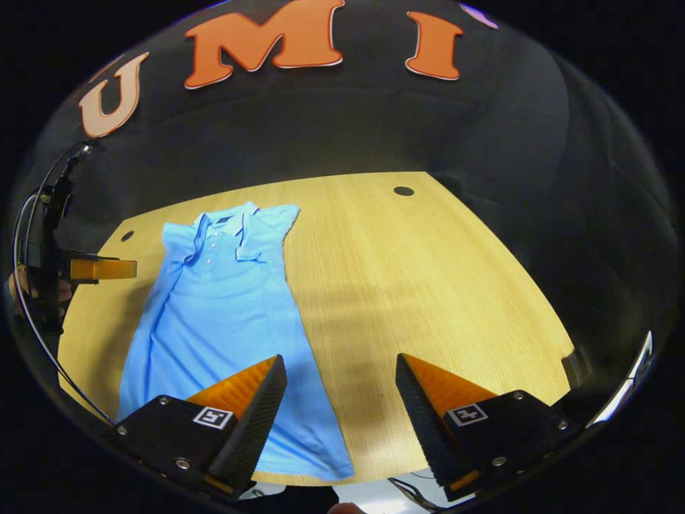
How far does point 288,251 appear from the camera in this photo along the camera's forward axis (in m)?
0.387

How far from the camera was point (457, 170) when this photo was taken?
2.040ft

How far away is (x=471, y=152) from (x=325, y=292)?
24.87 inches

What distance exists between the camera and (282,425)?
17.2 cm

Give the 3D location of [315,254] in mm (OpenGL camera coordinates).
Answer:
(-46, 5, -379)

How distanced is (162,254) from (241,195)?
0.286 meters

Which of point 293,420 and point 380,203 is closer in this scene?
point 293,420

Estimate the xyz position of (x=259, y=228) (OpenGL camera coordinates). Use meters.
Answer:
(-0.162, 0.063, -0.424)

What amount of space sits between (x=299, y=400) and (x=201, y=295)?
0.757ft

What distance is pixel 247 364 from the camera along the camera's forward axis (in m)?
0.229

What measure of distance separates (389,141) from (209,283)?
0.569 m

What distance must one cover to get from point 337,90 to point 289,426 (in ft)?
2.188

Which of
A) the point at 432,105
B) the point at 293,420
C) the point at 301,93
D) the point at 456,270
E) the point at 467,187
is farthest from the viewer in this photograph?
the point at 467,187

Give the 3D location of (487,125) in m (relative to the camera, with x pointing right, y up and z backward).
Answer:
(0.422, 0.435, -0.458)

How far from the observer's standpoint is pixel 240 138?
0.459 m

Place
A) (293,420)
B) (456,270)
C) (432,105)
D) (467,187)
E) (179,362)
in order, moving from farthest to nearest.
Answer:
(467,187) → (432,105) → (456,270) → (179,362) → (293,420)

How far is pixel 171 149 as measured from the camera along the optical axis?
1.366 feet

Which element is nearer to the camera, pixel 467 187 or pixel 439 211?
pixel 439 211

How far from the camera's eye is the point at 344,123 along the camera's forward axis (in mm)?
478

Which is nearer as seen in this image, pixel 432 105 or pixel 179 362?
pixel 179 362

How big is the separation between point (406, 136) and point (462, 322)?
1.748 feet

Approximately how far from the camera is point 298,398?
19.9 cm

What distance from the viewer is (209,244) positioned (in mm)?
403
